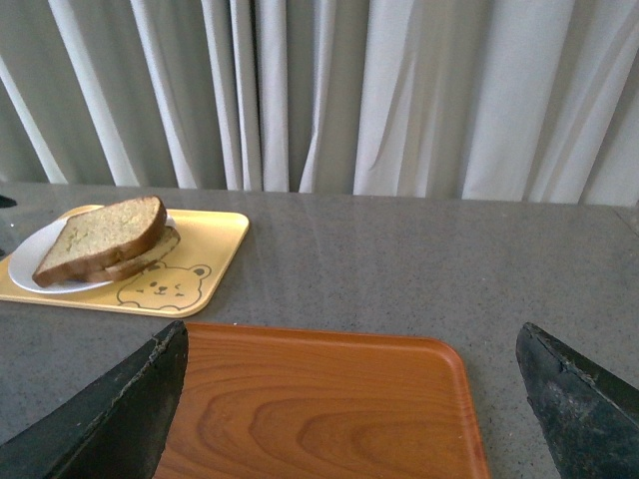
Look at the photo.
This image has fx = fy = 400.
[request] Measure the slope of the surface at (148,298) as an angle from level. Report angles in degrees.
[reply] 0°
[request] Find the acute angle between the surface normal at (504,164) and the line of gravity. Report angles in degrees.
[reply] 84°
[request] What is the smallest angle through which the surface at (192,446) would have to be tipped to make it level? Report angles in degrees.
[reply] 1°
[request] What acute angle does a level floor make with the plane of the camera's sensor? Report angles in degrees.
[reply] 57°
